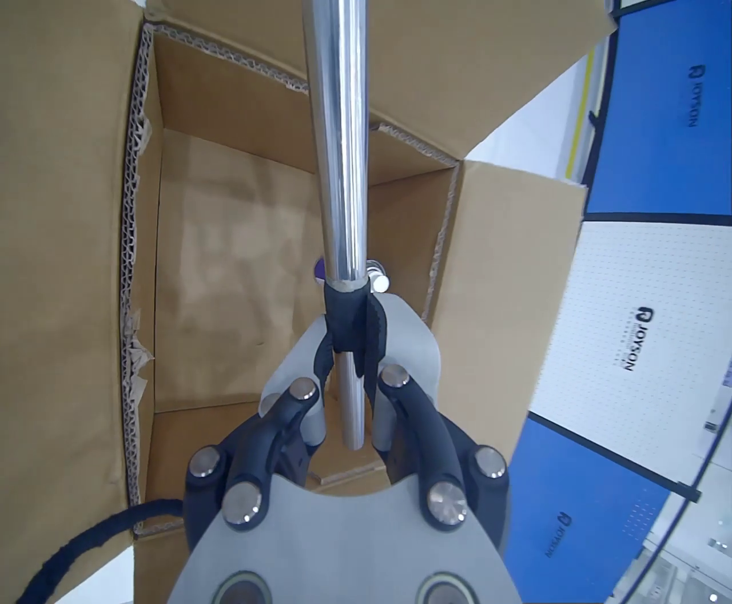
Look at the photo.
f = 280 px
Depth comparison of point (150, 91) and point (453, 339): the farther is point (453, 339).
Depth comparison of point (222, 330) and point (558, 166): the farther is point (558, 166).
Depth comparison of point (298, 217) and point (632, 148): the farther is point (632, 148).
